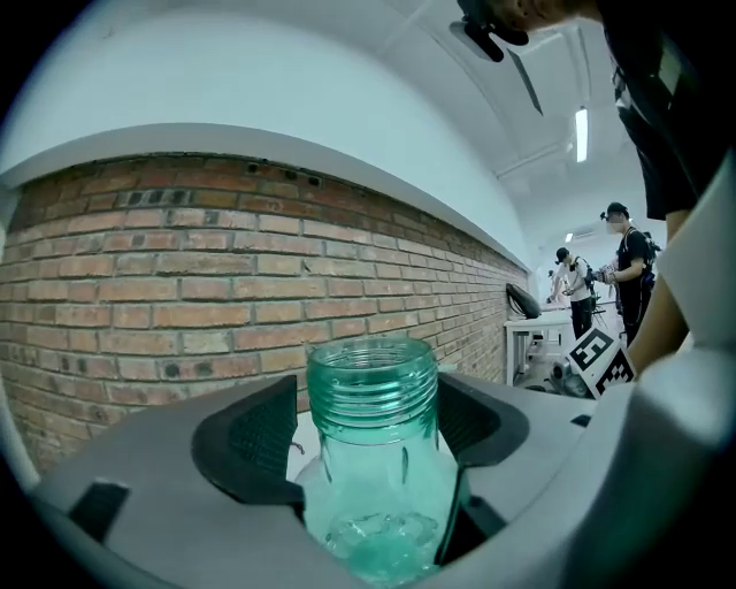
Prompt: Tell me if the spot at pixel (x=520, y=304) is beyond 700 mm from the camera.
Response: yes

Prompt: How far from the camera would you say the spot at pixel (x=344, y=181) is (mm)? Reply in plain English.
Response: Somewhere near 556 mm.

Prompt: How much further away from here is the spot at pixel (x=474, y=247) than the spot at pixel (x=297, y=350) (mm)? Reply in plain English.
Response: The spot at pixel (x=474, y=247) is 731 mm farther back.

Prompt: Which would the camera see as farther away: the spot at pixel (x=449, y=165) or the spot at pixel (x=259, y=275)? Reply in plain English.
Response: Looks like the spot at pixel (x=449, y=165).

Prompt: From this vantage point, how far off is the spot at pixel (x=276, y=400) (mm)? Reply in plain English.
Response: 61 mm or so.

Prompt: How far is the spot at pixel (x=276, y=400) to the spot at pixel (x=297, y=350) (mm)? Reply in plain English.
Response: Looks like 381 mm.

